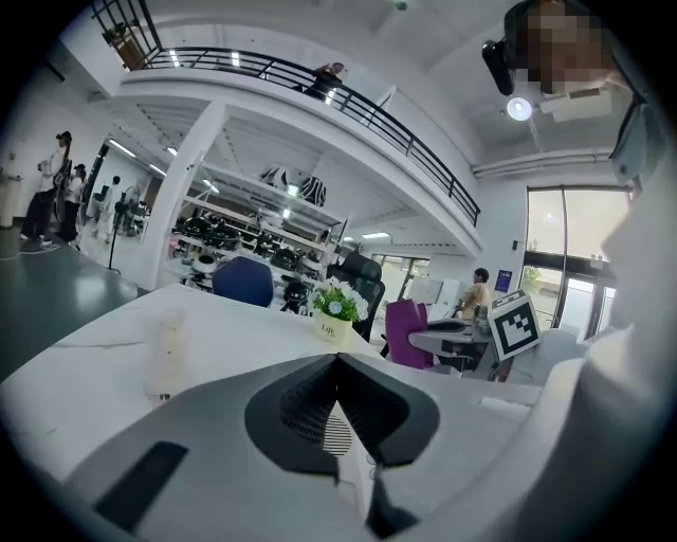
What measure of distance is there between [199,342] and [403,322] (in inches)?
15.55

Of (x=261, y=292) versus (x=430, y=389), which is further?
(x=261, y=292)

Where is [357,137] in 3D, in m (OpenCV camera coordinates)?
(0.262, -1.734, 1.674)

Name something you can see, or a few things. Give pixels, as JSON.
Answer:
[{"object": "handset", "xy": [167, 351]}]

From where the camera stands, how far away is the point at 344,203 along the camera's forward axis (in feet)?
12.714

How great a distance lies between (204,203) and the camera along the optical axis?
4.574 feet

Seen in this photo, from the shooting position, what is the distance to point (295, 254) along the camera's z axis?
209.1 centimetres

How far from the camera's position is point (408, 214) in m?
2.915

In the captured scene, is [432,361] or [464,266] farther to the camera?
[464,266]

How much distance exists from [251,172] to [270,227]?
3268 millimetres

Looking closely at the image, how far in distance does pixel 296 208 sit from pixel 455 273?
12.345 ft

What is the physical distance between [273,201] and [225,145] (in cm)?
207.1

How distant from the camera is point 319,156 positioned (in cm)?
232.0

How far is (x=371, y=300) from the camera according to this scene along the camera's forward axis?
1257 mm

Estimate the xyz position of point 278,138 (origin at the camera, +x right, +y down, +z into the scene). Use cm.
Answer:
(-94.3, -219.8, 206.9)

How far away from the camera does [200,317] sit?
0.331 m

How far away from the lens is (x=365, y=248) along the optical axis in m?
4.976

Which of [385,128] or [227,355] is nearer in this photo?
[227,355]
